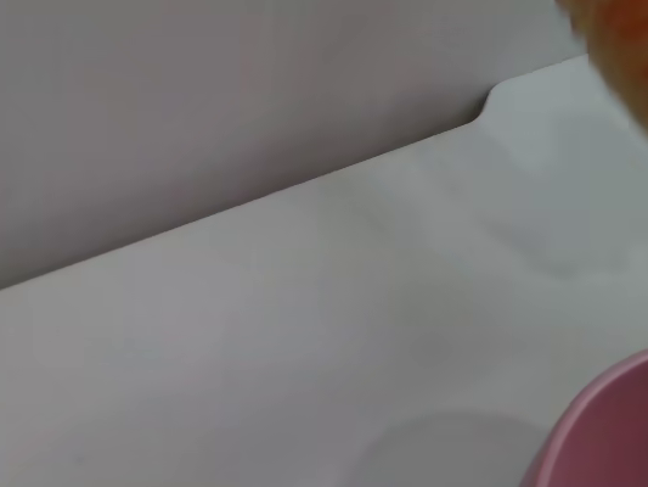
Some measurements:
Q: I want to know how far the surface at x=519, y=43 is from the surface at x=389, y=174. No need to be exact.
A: ~0.15 meters.
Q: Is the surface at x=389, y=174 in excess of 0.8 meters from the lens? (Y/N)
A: N.
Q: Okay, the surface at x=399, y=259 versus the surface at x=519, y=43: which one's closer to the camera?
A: The surface at x=399, y=259.
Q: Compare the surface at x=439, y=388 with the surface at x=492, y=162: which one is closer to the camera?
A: The surface at x=439, y=388.
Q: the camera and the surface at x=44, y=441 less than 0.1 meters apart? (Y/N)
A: N.
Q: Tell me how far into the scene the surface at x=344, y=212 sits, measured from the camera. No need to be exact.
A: ~0.39 meters.
